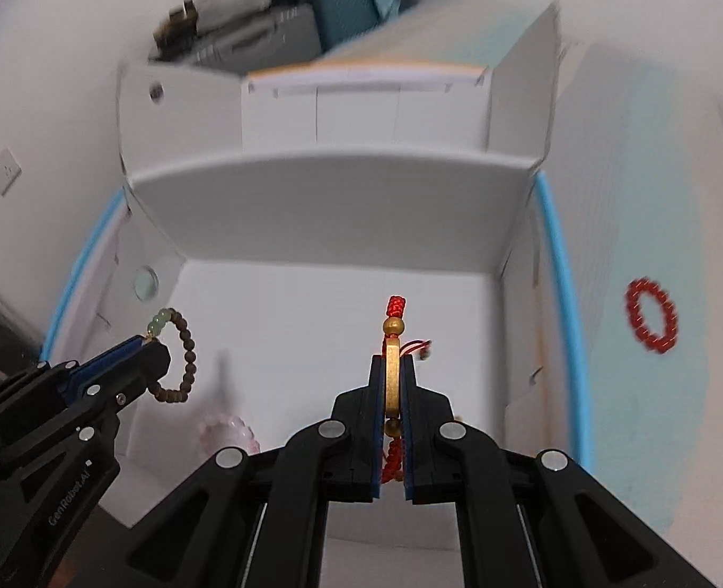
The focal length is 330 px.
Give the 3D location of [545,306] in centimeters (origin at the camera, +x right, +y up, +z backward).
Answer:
(9.2, -0.7, -14.5)

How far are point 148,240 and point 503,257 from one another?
32.6cm

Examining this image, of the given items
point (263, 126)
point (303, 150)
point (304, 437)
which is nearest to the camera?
point (304, 437)

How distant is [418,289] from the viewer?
0.888 feet

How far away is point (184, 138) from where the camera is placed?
296 mm

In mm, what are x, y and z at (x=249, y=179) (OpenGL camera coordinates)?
(-83, 81, -217)

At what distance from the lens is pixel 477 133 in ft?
1.170

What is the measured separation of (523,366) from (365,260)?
0.156m

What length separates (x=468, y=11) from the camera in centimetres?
68.1

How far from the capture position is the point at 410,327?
0.836ft

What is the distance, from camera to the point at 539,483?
58mm

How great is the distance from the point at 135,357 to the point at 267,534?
0.384 ft

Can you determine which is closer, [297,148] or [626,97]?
[297,148]

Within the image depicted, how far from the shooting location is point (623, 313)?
0.736ft

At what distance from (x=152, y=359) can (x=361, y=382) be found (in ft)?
0.491

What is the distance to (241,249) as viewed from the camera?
29.2 centimetres

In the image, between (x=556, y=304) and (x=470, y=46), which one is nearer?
(x=556, y=304)
